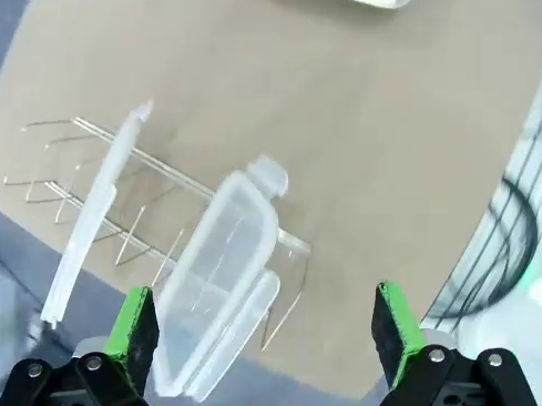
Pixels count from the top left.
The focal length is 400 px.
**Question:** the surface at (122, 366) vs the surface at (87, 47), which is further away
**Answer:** surface at (87, 47)

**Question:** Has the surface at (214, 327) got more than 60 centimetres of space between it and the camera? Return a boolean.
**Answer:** false

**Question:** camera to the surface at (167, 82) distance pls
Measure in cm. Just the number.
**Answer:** 39.9

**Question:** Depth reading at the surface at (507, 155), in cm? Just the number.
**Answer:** 37.5

